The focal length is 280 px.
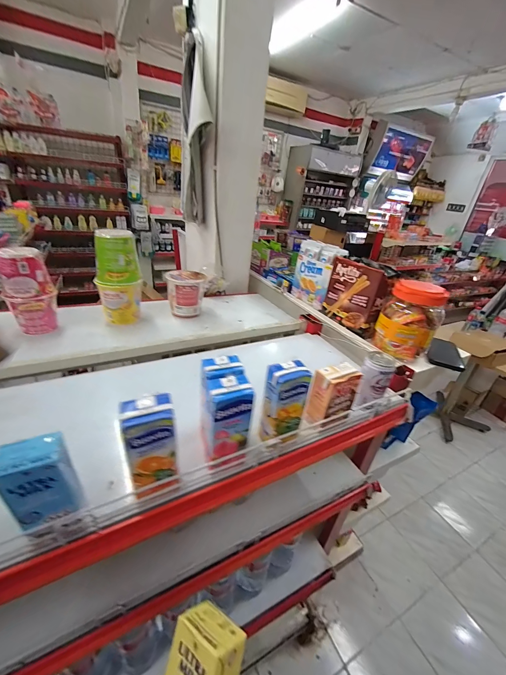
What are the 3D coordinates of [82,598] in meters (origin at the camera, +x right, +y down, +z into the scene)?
(-0.285, 0.437, 0.462)

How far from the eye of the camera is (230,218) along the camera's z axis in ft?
3.11

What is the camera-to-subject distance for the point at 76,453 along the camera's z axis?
0.55 metres

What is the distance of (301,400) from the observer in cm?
38.6

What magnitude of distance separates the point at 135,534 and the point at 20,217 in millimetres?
1811

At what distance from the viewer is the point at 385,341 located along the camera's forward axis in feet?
2.31

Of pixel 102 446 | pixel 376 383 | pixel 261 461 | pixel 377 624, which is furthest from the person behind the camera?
pixel 377 624

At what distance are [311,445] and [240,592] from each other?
597 mm

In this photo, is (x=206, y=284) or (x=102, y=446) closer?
(x=102, y=446)

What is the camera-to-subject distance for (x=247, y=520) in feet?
2.16

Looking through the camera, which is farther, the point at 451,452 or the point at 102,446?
the point at 451,452

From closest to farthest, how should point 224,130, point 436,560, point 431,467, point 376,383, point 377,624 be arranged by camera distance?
point 376,383, point 224,130, point 377,624, point 436,560, point 431,467

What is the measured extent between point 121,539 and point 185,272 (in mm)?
659

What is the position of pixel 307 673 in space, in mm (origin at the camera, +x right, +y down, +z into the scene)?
(199, 1226, 1007)

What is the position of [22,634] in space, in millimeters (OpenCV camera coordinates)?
(-346, 446, 415)

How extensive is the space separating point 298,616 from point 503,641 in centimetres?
91.2

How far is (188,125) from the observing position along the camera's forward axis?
783mm

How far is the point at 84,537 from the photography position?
30.5cm

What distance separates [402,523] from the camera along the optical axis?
150.5 centimetres

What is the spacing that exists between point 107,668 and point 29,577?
0.57 m

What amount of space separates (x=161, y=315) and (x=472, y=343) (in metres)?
1.95

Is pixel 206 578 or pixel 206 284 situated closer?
pixel 206 578

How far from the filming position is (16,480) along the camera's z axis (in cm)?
24.3
